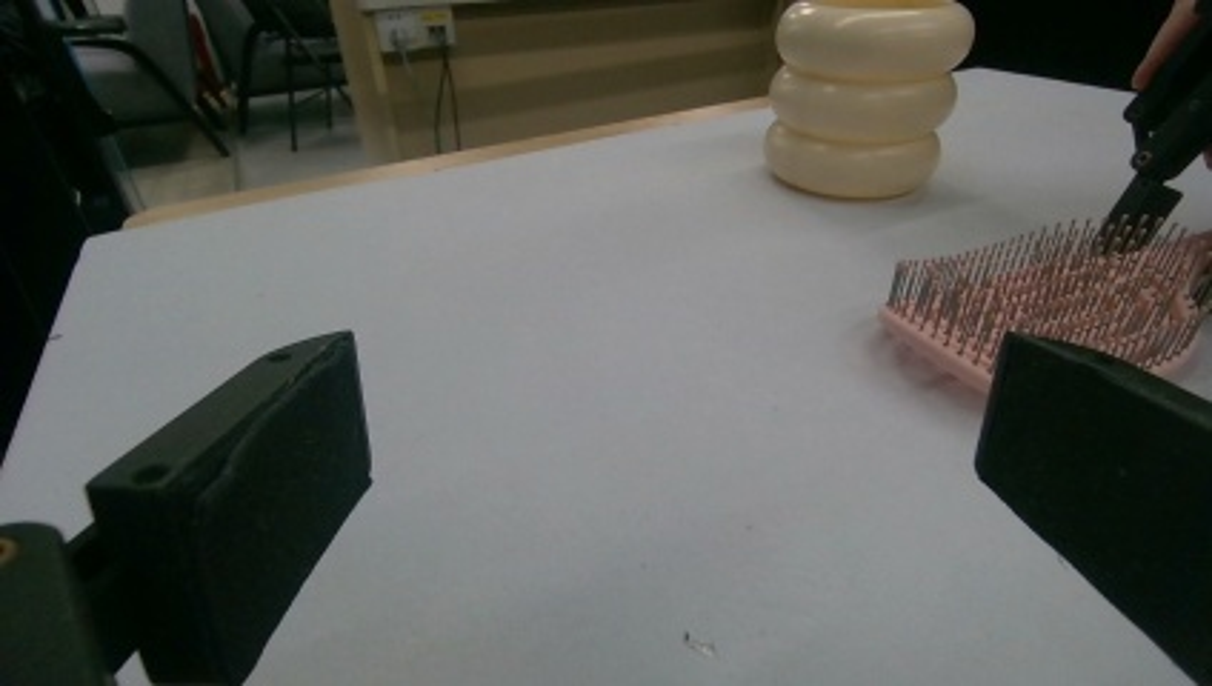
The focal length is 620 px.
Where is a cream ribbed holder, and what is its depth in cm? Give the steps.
Location: (873, 52)
Opposite edges: (770, 91), (952, 103)
Apparent size = sqrt((952 - 770)**2 + (103 - 91)**2) = 182 px
True size ~ 9.8 cm
Distance = focal length * true size / apparent size = 620 * 9.8 / 182 = 33.4 cm
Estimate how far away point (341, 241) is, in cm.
33.5
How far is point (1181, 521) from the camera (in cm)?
6.6
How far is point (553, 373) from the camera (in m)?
0.229
